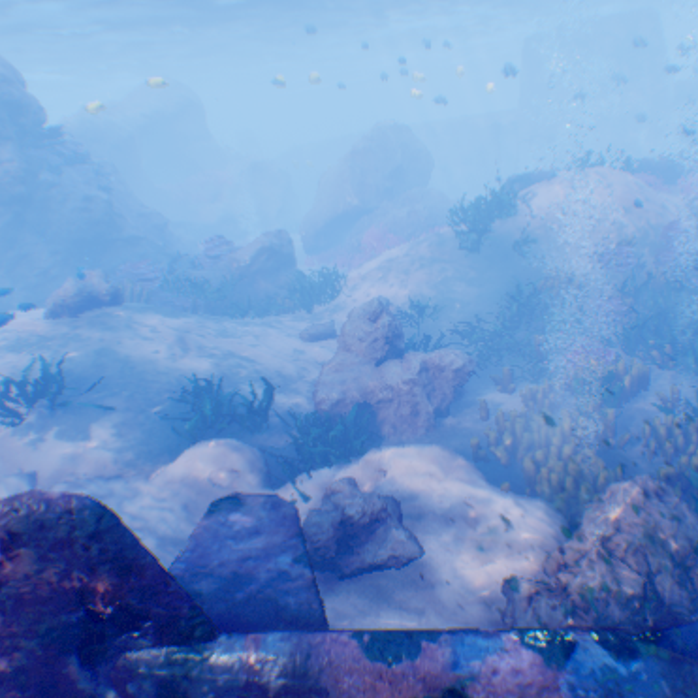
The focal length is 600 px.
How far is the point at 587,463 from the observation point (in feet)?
29.0

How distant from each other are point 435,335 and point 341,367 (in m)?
4.68

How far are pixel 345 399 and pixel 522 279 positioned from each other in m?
8.23

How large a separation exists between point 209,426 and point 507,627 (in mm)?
8193

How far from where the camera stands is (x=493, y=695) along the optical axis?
422 cm

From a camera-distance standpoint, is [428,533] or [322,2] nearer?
[428,533]

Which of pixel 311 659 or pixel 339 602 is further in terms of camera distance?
pixel 339 602

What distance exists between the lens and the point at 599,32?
40.3 meters

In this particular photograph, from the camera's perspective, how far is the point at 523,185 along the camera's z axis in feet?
74.2

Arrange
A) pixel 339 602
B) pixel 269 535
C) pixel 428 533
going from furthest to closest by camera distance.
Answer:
pixel 428 533 > pixel 339 602 > pixel 269 535

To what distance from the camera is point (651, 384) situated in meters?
12.3

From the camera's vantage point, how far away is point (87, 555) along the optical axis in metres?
4.40

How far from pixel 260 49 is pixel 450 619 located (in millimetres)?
50795

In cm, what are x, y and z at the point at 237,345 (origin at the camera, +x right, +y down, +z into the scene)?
(-273, -8, 1545)

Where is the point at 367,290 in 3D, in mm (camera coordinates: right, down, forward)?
(665, -1821, 18937)

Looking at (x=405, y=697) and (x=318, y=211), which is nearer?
(x=405, y=697)

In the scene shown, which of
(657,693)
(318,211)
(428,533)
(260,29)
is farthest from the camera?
(260,29)

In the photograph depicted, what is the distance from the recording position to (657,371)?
12812mm

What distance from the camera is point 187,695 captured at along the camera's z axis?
4.52 meters

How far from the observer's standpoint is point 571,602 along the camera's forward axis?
578 cm

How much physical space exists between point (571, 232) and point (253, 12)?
25966mm

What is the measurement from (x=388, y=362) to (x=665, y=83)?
3655cm

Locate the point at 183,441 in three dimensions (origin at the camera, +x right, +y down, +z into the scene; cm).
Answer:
(-308, 176, 1168)
